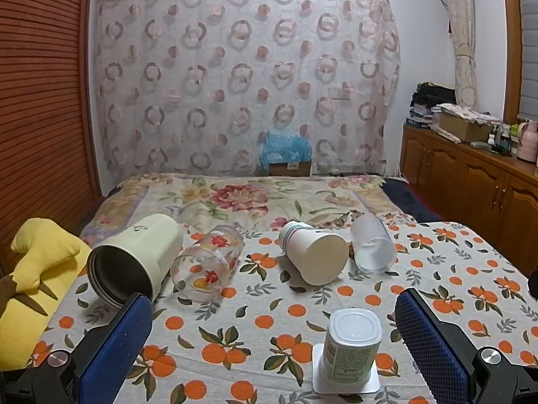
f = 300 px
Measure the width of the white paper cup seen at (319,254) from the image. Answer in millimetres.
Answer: ~62 millimetres
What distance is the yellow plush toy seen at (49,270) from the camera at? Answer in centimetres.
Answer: ~48.8 centimetres
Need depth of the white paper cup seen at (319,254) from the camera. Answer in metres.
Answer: ~0.365 metres
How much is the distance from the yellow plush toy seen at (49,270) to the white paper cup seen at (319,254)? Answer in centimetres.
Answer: ~53.9 centimetres
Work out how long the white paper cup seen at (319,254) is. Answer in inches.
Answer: ~3.6 inches
